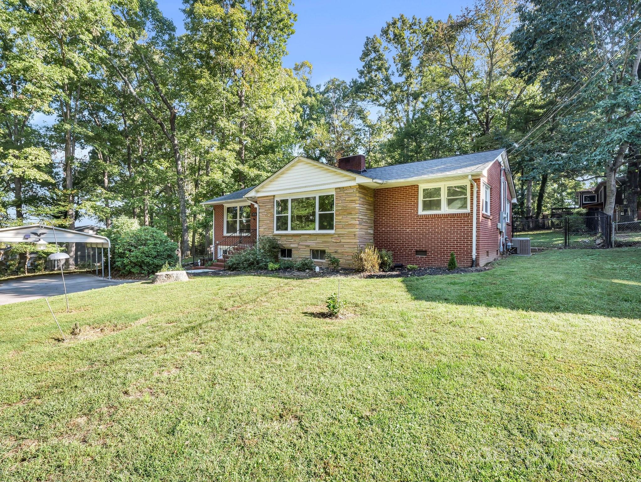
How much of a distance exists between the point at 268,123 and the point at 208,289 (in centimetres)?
1475

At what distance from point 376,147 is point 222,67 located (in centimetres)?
1640

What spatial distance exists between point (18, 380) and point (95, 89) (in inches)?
843

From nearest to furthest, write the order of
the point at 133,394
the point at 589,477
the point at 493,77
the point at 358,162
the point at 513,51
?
the point at 589,477 < the point at 133,394 < the point at 358,162 < the point at 513,51 < the point at 493,77

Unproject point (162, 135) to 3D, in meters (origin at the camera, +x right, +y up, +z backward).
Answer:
(-12.38, 8.28, -21.28)

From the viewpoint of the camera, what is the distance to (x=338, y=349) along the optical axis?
11.4ft

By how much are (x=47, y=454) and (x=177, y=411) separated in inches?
33.2

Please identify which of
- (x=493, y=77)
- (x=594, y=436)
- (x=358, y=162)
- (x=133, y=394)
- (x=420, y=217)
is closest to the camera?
(x=594, y=436)

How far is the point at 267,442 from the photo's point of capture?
2039 mm

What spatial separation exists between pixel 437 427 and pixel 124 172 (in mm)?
27923

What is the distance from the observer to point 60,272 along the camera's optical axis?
15.7m

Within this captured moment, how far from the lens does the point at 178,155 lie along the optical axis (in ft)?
55.4

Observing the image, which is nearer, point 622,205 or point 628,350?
point 628,350

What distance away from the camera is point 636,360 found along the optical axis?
2.96 meters

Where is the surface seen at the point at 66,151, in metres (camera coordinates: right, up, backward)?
(-15.10, 5.34, -16.16)

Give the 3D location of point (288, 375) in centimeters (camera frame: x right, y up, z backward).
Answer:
(-34, -144, -292)

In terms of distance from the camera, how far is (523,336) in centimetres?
363

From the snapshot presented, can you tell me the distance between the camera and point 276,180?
39.9 feet

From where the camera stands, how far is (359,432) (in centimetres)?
210

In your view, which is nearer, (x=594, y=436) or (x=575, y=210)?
(x=594, y=436)

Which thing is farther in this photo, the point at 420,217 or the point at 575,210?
the point at 575,210

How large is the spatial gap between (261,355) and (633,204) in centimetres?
3234

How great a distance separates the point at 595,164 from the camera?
14.4 metres
